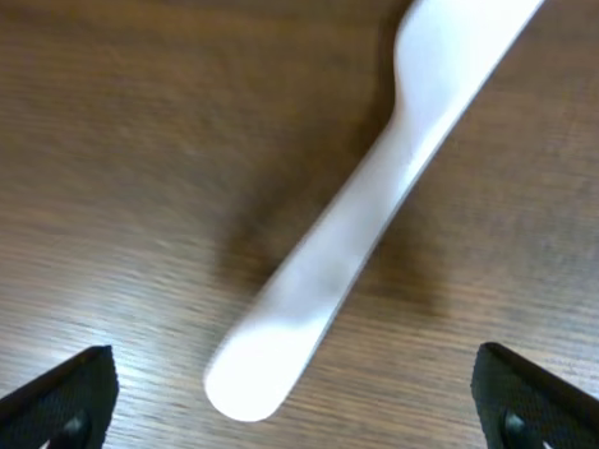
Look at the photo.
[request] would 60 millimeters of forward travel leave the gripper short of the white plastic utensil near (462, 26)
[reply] no
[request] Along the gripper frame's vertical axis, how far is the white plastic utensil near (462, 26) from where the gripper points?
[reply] Move 0.07 meters up.
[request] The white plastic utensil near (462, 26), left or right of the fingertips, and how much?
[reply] Just about 0.04 meters right.
